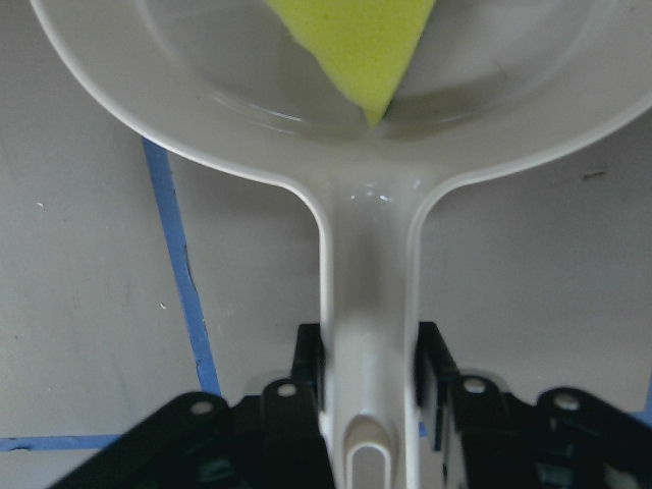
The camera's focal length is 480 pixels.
the spot at (13, 106) depth estimate ... 8.4 inches.
the spot at (137, 277) range from camera ... 9.5 inches.
the spot at (348, 34) z-depth ... 7.0 inches.
camera range to the spot at (138, 301) ... 9.7 inches.
distance camera to the spot at (210, 311) ... 9.7 inches.
camera range to the spot at (432, 234) ... 8.9 inches.
